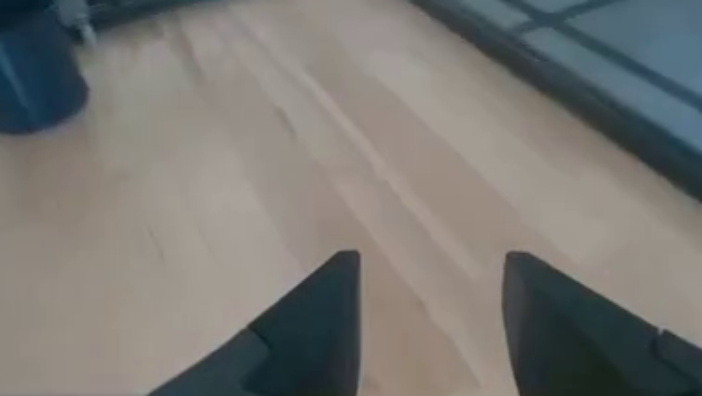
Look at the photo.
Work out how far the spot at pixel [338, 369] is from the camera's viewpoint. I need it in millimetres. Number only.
95
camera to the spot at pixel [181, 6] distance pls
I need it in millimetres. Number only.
672
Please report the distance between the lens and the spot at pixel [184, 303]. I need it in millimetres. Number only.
365
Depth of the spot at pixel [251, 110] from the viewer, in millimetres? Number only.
511
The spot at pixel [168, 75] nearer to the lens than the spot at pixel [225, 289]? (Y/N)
N
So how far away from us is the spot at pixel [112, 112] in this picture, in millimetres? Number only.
526
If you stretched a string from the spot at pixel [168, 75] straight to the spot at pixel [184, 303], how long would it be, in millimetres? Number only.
275
